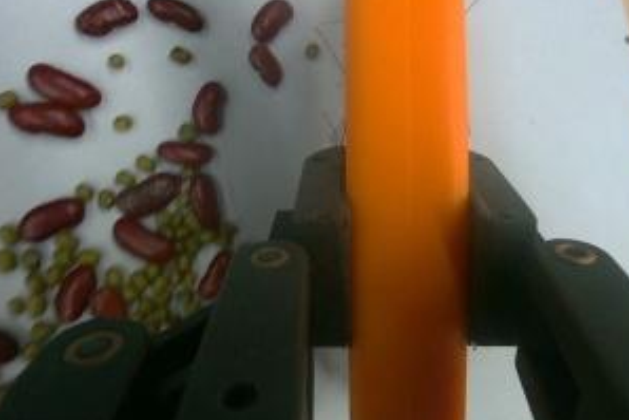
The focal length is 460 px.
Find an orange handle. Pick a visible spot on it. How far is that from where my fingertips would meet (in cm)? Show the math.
Where the fingertips would meet: at (396, 218), depth ≈ 11.2 cm
Orange handle: at (406, 66), depth ≈ 6.7 cm
Ahead = object depth − fingertip depth = 6.7 − 11.2 = -4.5 cm
Right of the fingertips ≈ -0.2 cm
Down from the fingertips ≈ -2.5 cm
Total distance = √(ahead² + right² + down²) = √((-4.5)² + (-0.2)² + (-2.5)²) = 5.2 cm
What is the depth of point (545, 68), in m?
0.208
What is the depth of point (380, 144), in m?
0.067
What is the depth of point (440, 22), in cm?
6.8
